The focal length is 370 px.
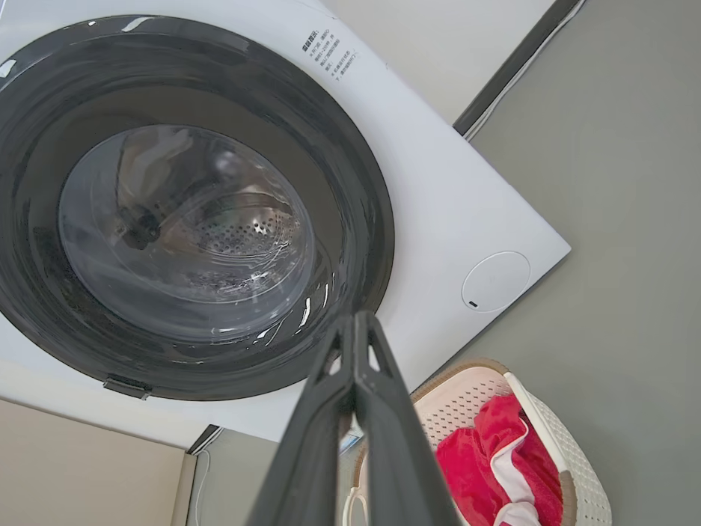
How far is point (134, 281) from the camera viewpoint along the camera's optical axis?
47.8 cm

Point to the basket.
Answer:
(581, 487)

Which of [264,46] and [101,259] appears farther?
[101,259]

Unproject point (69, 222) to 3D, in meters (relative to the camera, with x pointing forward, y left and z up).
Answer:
(0.406, 0.316, 0.045)

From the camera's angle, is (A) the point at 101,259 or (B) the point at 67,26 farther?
(A) the point at 101,259

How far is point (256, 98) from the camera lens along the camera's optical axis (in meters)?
0.347

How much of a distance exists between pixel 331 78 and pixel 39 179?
314 mm

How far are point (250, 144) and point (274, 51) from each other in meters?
0.091

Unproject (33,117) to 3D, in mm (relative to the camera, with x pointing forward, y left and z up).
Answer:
(328, 294, 135)

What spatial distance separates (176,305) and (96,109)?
0.264 metres

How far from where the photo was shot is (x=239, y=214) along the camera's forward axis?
1.504ft

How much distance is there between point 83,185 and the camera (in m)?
0.388

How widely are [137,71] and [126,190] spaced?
14.1cm

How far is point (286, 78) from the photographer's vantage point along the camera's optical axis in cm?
33.4

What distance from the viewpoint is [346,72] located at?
0.348 m

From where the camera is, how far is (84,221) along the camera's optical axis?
0.412 metres

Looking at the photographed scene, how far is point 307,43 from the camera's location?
1.094ft

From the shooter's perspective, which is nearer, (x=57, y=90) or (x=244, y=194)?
(x=57, y=90)
